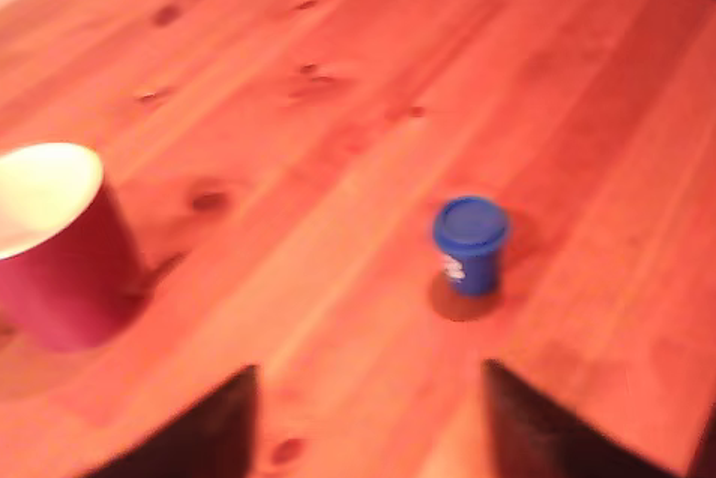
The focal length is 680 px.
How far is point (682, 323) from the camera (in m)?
0.283
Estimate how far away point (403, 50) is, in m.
0.446
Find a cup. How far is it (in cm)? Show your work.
Position in the image: (74, 272)
Endpoints: (0, 304), (103, 175)
Apparent size = √((103 - 0)² + (304 - 175)²) = 165 px
Actual size ≈ 6.6 cm
Depth = focal length × actual size / apparent size = 680 × 6.6 / 165 = 27.2 cm
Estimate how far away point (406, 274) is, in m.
0.318
